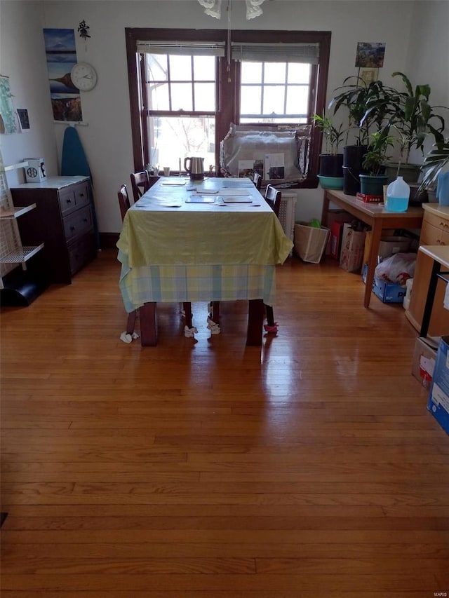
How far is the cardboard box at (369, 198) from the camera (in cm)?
341.0
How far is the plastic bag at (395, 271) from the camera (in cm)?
327.0
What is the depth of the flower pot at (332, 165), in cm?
410.9
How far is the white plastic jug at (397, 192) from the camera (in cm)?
302.3
